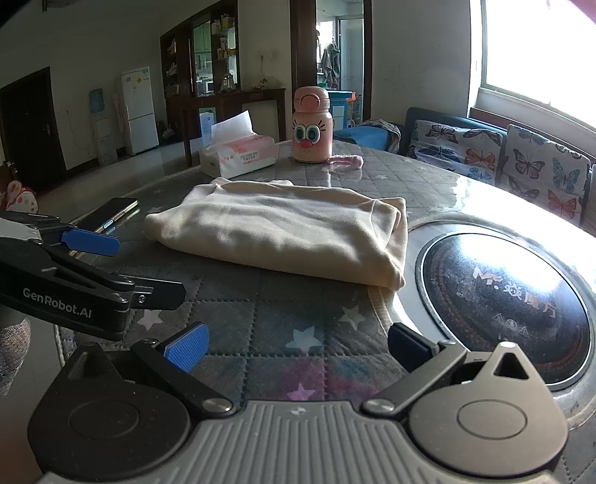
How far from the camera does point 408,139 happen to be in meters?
1.618

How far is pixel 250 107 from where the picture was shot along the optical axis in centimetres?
278.5

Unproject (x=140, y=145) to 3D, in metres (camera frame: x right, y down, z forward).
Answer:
(-2.533, -1.824, 3.701)

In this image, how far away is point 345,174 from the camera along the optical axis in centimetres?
48.3

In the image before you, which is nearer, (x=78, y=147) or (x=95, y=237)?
(x=95, y=237)

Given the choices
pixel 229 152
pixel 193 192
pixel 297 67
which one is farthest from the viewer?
pixel 297 67

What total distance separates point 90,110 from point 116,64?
904 millimetres

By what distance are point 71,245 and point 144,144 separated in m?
4.594

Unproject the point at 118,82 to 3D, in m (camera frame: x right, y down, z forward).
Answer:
(-2.895, -2.849, 3.095)

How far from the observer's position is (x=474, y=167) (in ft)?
4.357

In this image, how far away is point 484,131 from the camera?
127.5cm

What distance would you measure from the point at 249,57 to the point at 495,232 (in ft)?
10.474

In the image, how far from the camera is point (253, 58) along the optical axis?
244.4 cm

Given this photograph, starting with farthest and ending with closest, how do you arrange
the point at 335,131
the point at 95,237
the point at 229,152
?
the point at 335,131, the point at 229,152, the point at 95,237

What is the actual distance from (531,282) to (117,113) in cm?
518.5

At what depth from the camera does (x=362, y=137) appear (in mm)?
1398

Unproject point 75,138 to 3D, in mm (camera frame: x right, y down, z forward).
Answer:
(-3688, -1983, 3160)

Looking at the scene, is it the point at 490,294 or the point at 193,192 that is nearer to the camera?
the point at 490,294

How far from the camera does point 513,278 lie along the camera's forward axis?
245mm

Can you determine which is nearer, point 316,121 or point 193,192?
point 193,192

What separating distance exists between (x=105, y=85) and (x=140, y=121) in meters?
1.029

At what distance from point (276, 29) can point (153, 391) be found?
3.094m

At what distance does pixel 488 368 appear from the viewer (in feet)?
0.209
